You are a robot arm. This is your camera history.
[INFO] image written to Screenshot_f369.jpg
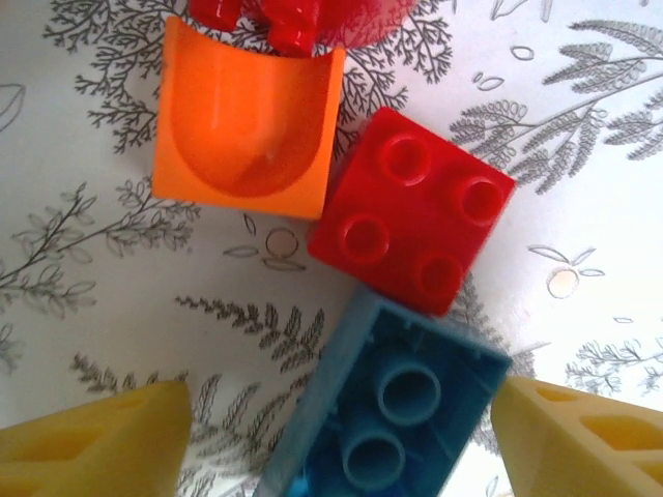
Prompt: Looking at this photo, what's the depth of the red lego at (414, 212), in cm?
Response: 7.7 centimetres

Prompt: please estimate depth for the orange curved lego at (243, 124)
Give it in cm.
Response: 8.0 centimetres

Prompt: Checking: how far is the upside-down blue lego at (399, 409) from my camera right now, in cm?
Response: 8.2 centimetres

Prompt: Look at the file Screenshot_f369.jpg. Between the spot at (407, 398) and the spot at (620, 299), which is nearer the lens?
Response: The spot at (407, 398)

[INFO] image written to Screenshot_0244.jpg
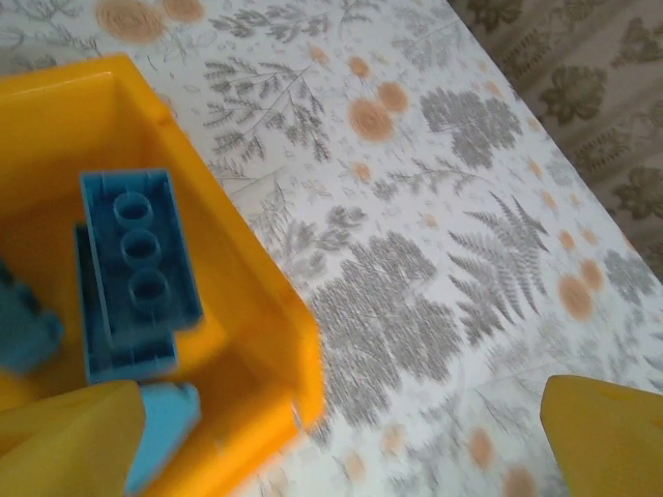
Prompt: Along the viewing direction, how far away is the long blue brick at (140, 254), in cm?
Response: 15.2 centimetres

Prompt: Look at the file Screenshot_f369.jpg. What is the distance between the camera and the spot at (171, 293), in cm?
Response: 9.5 centimetres

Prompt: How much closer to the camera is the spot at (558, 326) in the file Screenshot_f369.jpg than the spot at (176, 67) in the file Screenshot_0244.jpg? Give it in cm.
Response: 16.0 centimetres

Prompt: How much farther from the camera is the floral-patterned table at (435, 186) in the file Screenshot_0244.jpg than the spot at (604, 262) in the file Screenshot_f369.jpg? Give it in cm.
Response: 22.6 centimetres

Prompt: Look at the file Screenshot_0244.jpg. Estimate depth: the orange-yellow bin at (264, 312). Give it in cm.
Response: 17.0 centimetres

